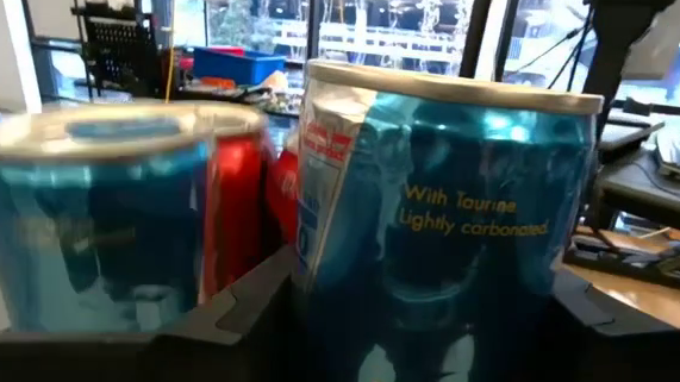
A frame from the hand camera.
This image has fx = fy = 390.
Input: Which is nearest the camera out of the surface at 181,194 and the surface at 405,238?
Output: the surface at 405,238
Input: Which is nearest the camera out of the surface at 494,205 and the surface at 69,92?
Output: the surface at 494,205
Input: Which is nearest the camera out of the surface at 235,95 and the surface at 82,365?
Output: the surface at 82,365
Input: What's the as-the-crow-flies distance from the surface at 405,238 to the surface at 82,365 in centimetres? A rough figure will do.
Output: about 4cm
Input: how far the surface at 235,95 from the surface at 494,205
I need it in centimetres. A rough figure will do.
Output: about 229cm
Input: If you stretched a string from the surface at 617,56 straight to the surface at 181,194, how long would it be in centimetres? A rough figure will do.
Output: about 62cm
